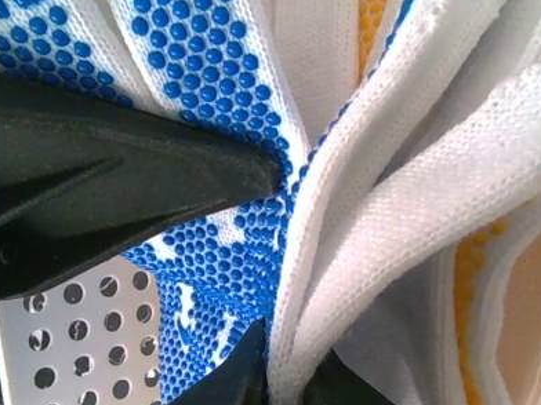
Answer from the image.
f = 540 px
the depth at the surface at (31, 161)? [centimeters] about 12.5 centimeters
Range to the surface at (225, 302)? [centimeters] about 15.4 centimeters
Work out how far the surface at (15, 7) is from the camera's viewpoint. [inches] about 4.1 inches
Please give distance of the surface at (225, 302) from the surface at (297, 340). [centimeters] about 5.8 centimeters
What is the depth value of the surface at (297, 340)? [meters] about 0.099 meters
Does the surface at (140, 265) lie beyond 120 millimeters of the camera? yes
